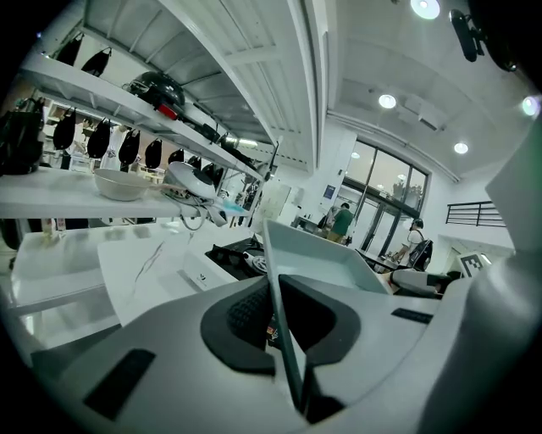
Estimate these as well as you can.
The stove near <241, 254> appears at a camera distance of 0.9 feet.
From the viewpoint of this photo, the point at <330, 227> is 13.0 feet away.
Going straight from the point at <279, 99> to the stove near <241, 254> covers 8.0 feet.
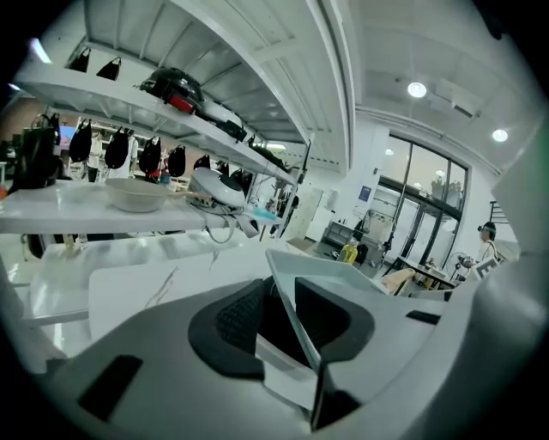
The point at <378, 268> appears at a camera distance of 9.8 feet.
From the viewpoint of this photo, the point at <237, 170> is 4.3 feet away.
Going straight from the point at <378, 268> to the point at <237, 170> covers 13.8 feet.
